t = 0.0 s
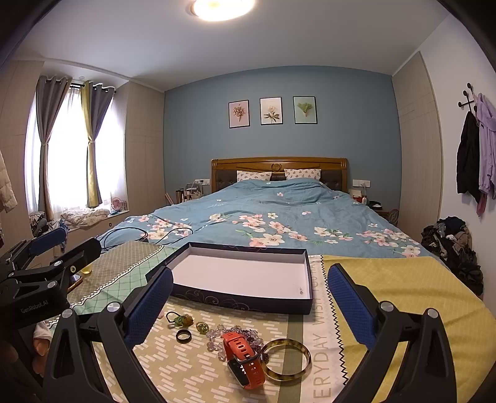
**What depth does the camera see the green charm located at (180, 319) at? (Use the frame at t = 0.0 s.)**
about 23 centimetres

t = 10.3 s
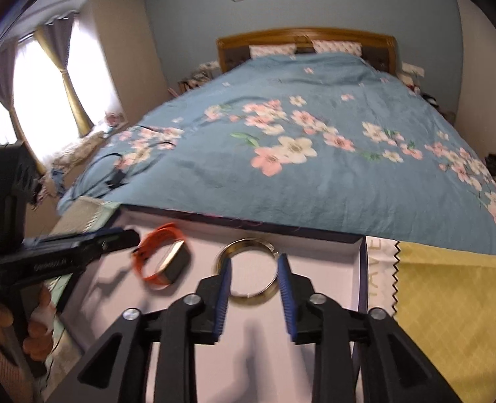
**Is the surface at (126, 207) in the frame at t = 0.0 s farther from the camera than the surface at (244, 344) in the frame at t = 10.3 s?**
yes

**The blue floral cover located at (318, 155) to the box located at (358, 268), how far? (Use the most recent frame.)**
about 31 centimetres

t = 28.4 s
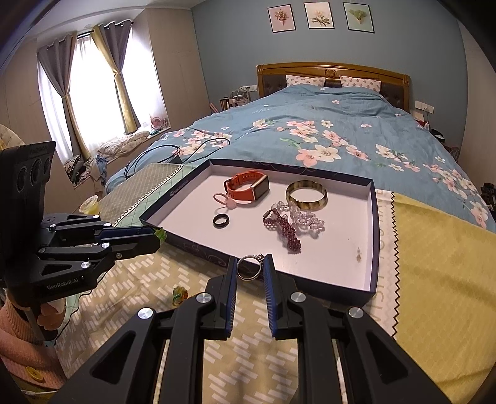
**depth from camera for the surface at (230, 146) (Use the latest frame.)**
about 62 centimetres

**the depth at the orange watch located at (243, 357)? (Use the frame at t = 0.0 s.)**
about 13 centimetres

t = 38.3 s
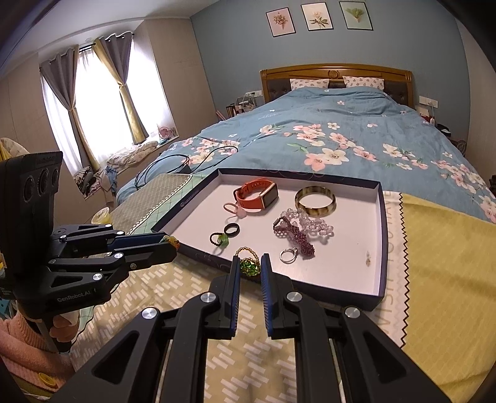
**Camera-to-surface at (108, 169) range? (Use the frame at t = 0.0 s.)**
about 220 centimetres

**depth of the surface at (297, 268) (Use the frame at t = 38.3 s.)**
about 20 centimetres

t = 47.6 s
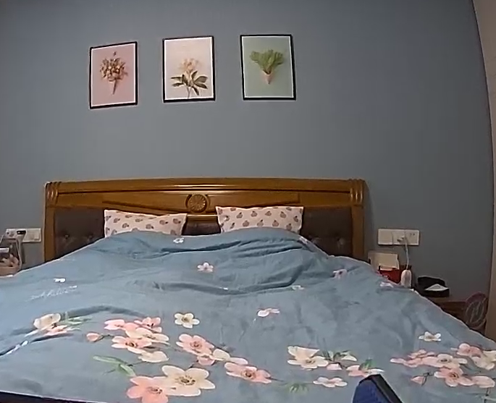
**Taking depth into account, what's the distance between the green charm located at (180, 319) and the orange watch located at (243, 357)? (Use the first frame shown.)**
about 14 centimetres

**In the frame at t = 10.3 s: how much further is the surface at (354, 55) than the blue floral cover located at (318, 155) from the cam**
about 77 centimetres

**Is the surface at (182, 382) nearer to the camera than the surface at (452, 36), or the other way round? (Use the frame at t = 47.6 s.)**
the surface at (182, 382)

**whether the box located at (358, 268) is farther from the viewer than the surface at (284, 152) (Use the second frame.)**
no

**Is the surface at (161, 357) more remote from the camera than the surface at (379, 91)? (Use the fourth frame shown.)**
no

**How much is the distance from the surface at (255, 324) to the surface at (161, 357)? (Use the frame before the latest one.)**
about 12 centimetres

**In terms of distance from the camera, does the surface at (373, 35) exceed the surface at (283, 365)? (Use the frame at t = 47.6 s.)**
yes

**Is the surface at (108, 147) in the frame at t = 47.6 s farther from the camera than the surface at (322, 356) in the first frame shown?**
yes

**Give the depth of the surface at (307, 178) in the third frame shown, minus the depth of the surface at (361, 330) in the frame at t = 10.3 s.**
23 centimetres

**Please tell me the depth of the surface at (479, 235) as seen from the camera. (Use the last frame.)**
about 246 centimetres

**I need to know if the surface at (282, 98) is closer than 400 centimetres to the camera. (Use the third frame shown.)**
yes

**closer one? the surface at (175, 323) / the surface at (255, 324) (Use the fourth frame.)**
the surface at (175, 323)

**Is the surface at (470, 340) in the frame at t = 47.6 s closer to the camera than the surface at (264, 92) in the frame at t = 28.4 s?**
yes

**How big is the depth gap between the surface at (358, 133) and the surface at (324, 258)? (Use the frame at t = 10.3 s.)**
about 35 centimetres

